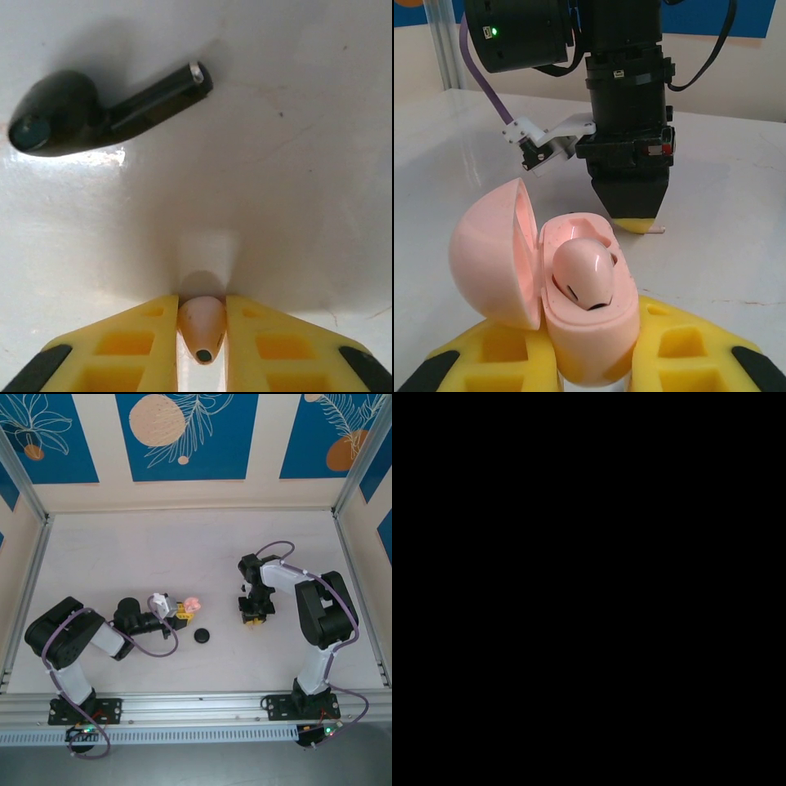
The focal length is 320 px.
depth of the black earbud at (x=74, y=114) Approx. 5.0 cm
the depth at the pink earbud at (x=200, y=325)? Approx. 8.2 cm
what depth is the spot at (x=296, y=21) at Approx. 4.8 cm
Find the distance between the spot at (x=328, y=172) and the camera. Approx. 6.4 cm
